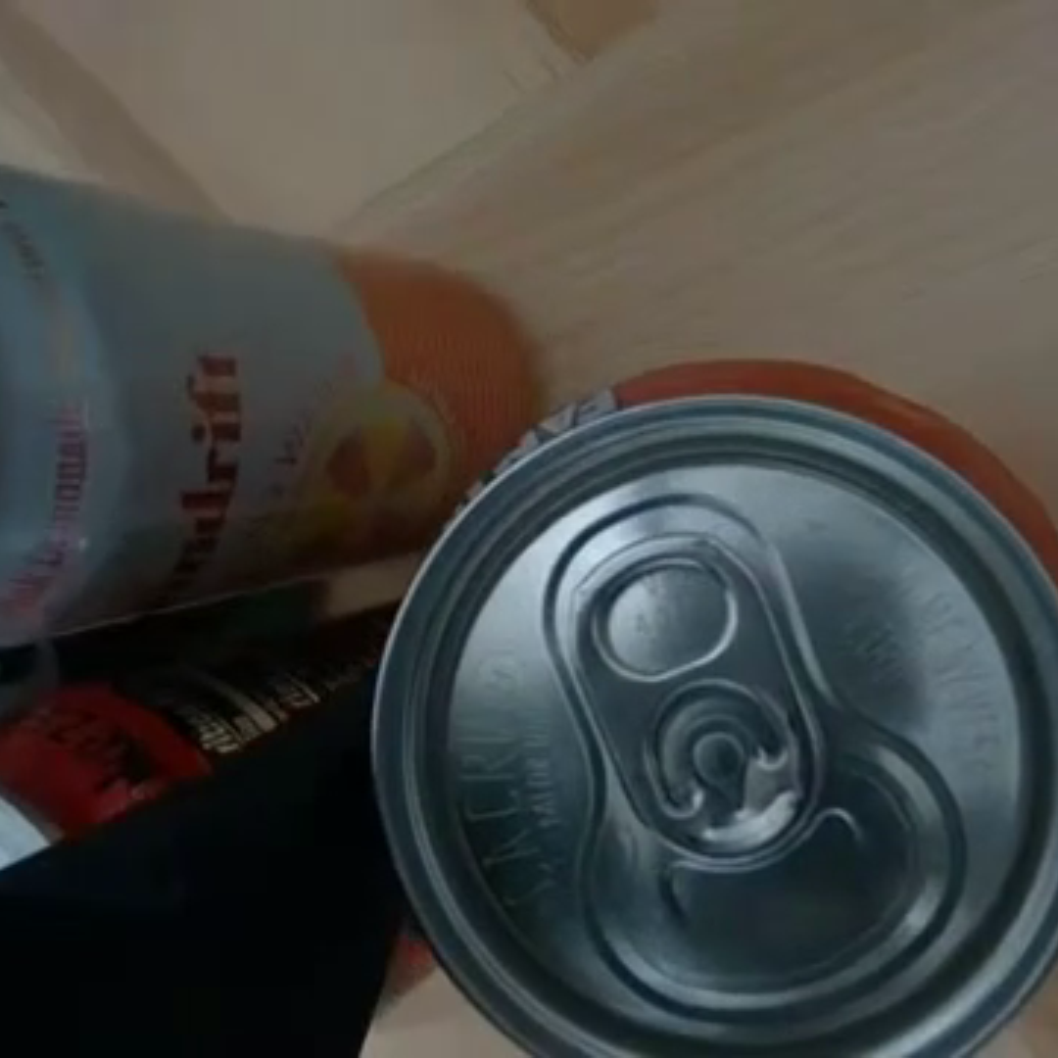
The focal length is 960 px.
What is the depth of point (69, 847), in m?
0.063
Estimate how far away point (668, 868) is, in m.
0.080
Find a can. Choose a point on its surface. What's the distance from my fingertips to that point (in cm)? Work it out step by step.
Where the fingertips would meet: at (738, 704), depth ~ 11.0 cm
Can: at (86, 409), depth ~ 11.8 cm
Forward = object depth - fingertip depth = 11.8 - 11.0 = 0.8 cm
Right of the fingertips ~ -8.0 cm
Down from the fingertips ~ -3.5 cm
Distance = sqrt(forward**2 + right**2 + down**2) = sqrt(0.8**2 + (-8.0)**2 + (-3.5)**2) = 8.8 cm
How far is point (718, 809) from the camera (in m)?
0.079
